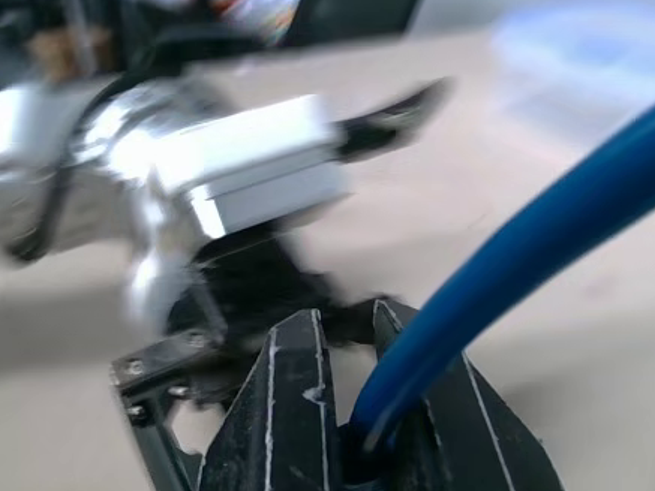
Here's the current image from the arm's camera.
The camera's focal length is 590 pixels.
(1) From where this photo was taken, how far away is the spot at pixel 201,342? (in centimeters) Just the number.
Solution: 15.2
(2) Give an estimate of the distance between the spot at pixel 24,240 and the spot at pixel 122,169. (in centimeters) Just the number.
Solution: 5.4
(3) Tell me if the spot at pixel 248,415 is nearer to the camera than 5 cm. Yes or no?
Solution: no
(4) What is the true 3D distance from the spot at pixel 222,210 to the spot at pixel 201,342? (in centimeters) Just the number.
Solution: 3.5
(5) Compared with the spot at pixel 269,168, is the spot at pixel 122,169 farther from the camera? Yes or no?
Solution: yes
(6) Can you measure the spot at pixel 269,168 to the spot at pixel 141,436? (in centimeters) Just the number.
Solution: 7.5
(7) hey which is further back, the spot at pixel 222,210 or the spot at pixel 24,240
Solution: spot at pixel 24,240
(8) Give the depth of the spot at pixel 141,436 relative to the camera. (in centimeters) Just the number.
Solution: 14.5
